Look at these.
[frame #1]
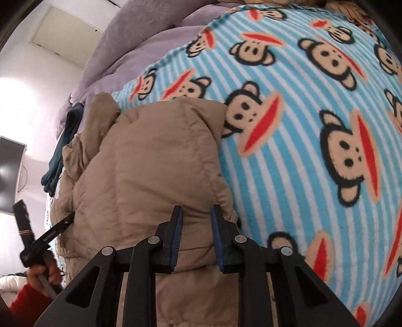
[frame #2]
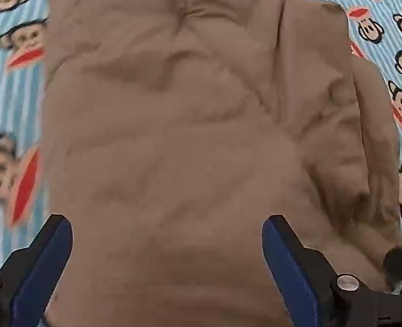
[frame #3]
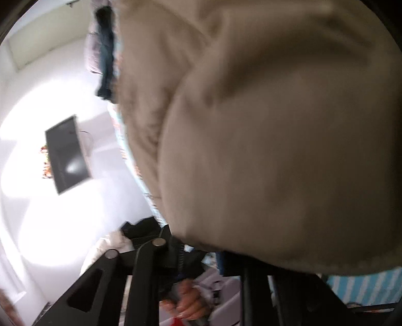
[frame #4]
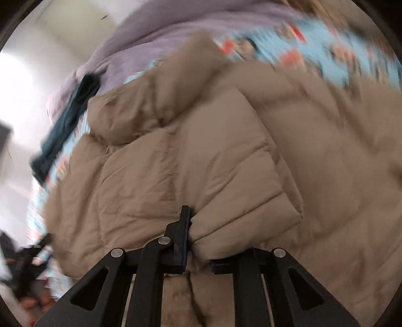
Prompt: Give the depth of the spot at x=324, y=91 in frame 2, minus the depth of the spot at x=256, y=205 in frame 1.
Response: 0.080 m

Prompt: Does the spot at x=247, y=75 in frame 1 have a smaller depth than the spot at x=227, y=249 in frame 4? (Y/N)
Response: N

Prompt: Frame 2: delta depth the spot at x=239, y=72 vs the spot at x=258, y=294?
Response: 0.041 m

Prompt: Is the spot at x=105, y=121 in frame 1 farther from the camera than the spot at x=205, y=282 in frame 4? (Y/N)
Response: Y

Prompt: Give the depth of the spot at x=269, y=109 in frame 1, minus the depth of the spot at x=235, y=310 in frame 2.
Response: -0.028 m

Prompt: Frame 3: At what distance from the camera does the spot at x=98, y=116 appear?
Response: 1.358 m

